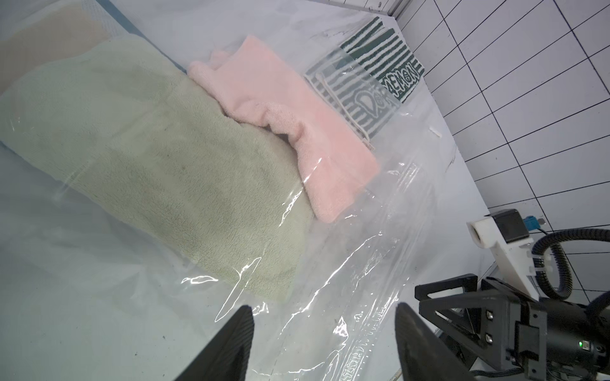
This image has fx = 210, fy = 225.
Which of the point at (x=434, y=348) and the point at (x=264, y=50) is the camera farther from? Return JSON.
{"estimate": "point at (x=264, y=50)"}
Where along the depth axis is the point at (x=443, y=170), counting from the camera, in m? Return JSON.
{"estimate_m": 0.532}
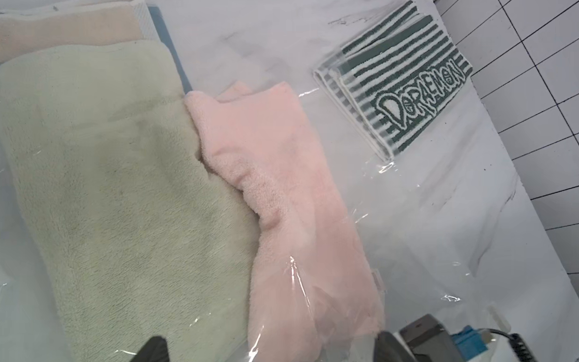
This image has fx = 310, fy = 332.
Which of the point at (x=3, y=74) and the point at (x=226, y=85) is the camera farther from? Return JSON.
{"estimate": "point at (x=226, y=85)"}
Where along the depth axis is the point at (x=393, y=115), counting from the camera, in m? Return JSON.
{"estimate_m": 0.535}
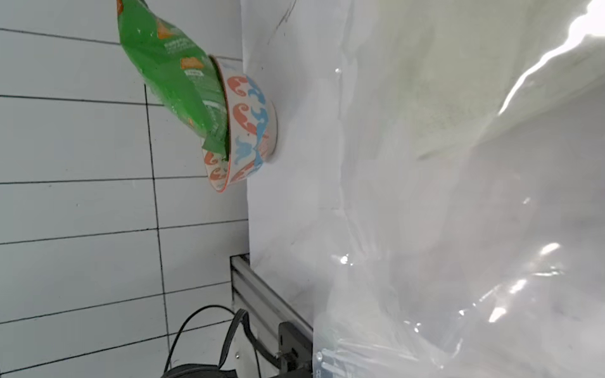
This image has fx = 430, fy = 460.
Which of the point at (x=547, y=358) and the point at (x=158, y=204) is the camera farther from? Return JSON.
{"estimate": "point at (x=158, y=204)"}
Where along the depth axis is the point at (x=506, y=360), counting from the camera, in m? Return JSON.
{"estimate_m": 0.183}
